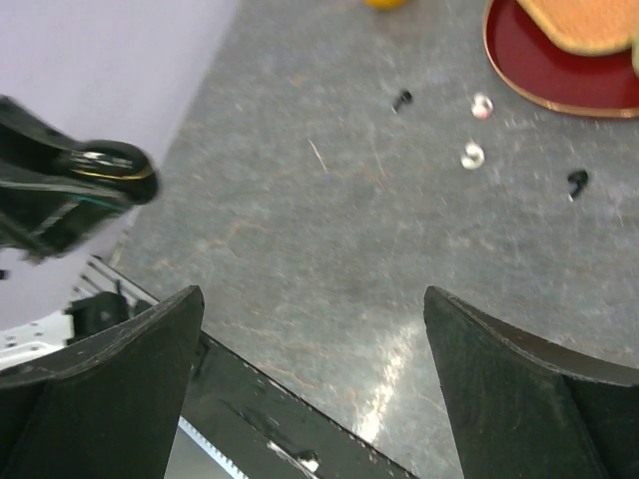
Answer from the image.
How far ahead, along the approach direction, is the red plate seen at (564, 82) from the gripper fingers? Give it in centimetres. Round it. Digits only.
33
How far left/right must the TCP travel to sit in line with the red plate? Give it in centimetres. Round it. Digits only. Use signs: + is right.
28
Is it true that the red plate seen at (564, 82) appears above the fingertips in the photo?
yes
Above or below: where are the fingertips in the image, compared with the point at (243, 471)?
above
